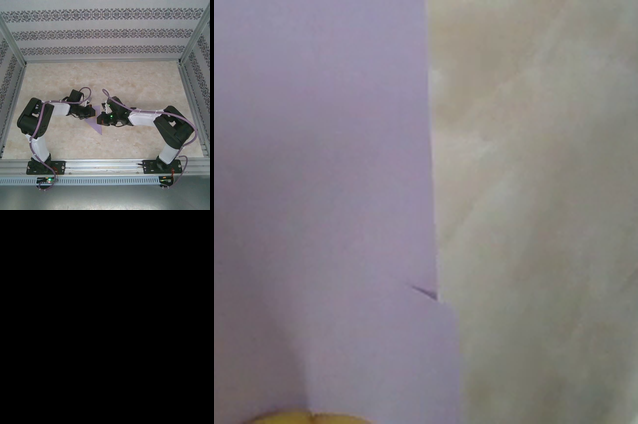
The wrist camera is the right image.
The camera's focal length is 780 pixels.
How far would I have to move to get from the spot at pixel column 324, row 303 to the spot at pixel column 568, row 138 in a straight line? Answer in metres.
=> Straight line: 0.06 metres.
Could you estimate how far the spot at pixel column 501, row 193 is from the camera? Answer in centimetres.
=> The depth is 12 centimetres.
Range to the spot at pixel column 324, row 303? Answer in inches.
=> The spot at pixel column 324, row 303 sits about 4 inches away.
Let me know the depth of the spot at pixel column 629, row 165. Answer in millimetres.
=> 159 millimetres.
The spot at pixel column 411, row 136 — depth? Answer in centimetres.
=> About 10 centimetres.
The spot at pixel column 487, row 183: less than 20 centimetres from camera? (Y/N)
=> Y
